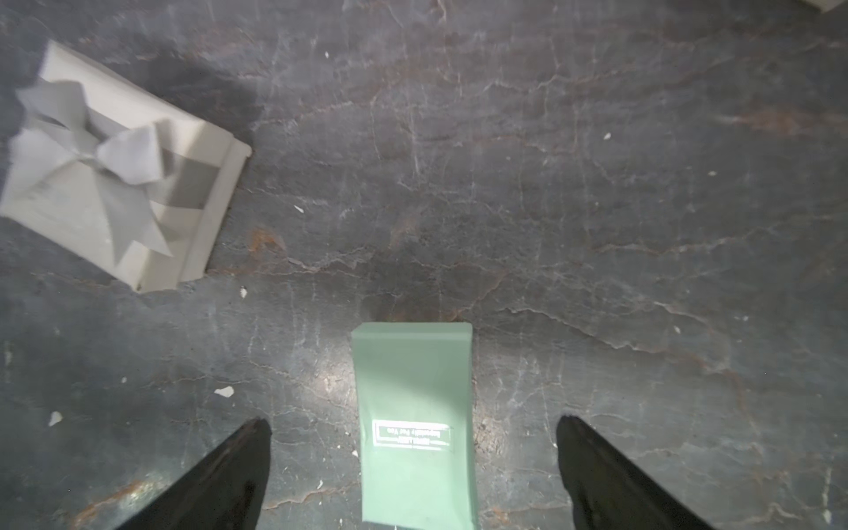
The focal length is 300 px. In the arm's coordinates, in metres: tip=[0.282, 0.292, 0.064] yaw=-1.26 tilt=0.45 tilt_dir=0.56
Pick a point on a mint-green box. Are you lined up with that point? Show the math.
Mint-green box: at (413, 367)
Spot straight below the gripper: (424, 401)
Error right in the image ≈ -0.005 m
Error up in the image ≈ 0.012 m
Image right, in the arm's axes = (cos(yaw), sin(yaw)) = (cos(-1.26), sin(-1.26)) = (0.306, -0.952)
Image up, in the arm's axes = (-sin(yaw), cos(yaw)) = (0.952, 0.306)
Move = error right * image right + error up * image up = -0.005 * (0.306, -0.952) + 0.012 * (0.952, 0.306) = (0.010, 0.008) m
Target = tip + move = (0.282, 0.292) + (0.010, 0.008) = (0.292, 0.300) m
Distance to move = sqrt(0.010^2 + 0.008^2) = 0.013 m
Lined up (within 0.02 m)? 0.013 < 0.02, so yes
